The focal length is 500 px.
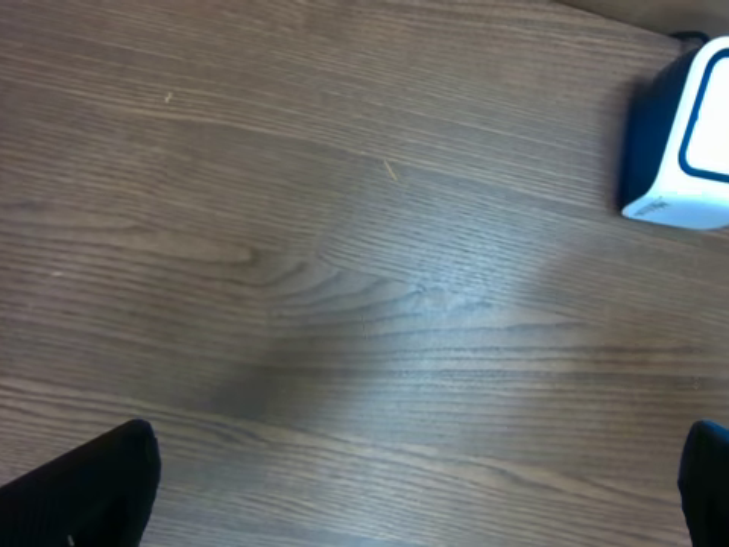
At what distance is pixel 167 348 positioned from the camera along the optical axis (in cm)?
37.2

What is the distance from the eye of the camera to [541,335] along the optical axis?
382 mm

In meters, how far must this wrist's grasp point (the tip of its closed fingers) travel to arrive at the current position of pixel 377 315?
0.28

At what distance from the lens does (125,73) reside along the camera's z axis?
0.38 metres

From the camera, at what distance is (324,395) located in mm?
374

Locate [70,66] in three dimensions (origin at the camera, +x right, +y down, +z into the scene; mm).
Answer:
(-214, -152, 381)

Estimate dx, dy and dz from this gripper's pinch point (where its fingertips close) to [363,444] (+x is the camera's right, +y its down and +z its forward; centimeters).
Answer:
(-0.8, 9.5, 27.8)

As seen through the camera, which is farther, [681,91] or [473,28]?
[473,28]

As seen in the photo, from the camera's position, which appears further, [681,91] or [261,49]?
[261,49]

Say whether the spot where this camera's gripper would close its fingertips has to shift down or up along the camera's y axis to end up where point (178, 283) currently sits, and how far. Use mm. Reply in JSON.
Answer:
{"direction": "up", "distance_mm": 27}

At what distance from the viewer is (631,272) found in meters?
0.39

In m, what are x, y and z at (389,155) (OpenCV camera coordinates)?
(0.020, -0.092, 0.385)

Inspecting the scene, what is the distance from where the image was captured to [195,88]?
1.255 feet

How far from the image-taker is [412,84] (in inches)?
15.28

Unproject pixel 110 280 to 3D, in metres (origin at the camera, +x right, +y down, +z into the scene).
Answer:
(-0.182, 0.005, 0.373)

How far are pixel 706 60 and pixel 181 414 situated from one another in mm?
440

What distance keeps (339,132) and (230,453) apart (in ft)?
0.83

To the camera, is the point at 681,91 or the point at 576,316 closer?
the point at 681,91

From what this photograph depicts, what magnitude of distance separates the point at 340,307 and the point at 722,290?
1.052ft

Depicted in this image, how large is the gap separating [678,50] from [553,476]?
1.226ft

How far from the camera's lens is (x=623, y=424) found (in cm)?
38.0

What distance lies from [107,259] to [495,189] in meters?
0.30

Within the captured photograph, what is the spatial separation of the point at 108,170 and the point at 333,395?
23.3 centimetres

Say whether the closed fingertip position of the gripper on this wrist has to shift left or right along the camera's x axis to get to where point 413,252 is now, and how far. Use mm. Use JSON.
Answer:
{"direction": "right", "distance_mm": 31}

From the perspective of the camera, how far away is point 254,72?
385 mm
